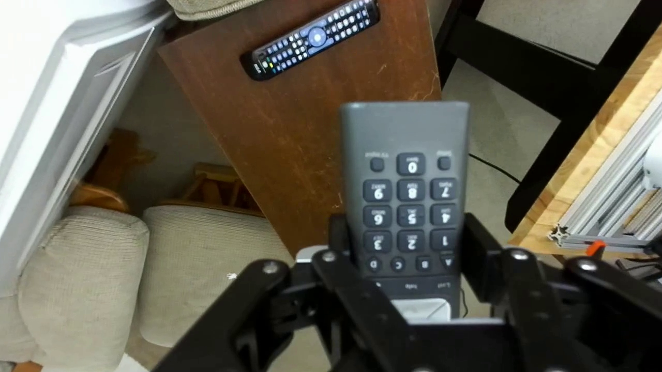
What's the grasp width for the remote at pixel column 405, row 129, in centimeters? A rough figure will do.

The remote at pixel column 405, row 129 is roughly 5 centimeters across.

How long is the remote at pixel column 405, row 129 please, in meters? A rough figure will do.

At its longest, the remote at pixel column 405, row 129 measures roughly 0.08 meters.

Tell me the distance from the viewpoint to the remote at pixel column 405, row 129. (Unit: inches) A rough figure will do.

From the lens, the remote at pixel column 405, row 129 is about 5 inches away.

